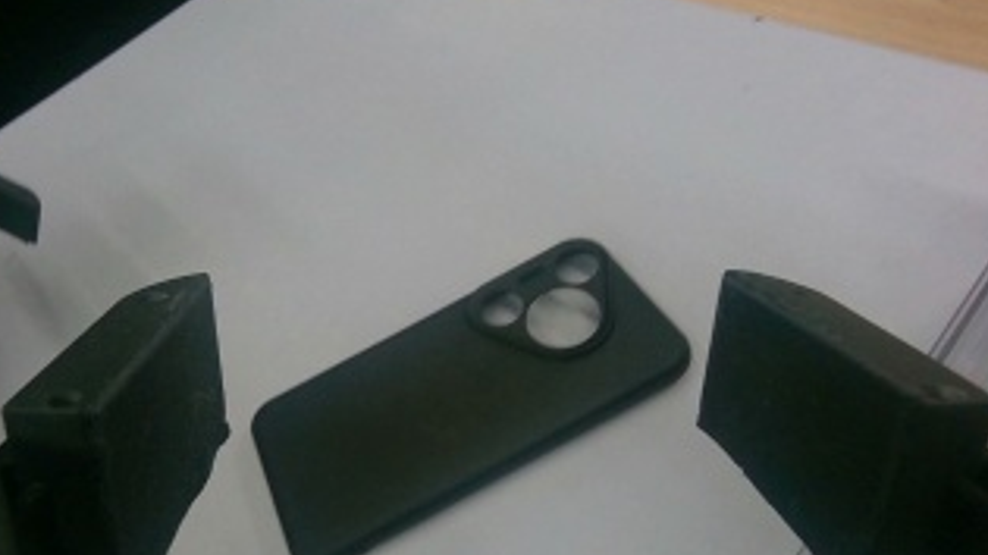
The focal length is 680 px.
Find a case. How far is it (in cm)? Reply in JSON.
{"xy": [475, 402], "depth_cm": 25.6}
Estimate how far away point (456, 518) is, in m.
0.243
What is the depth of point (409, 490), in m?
0.242
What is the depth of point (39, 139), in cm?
48.8
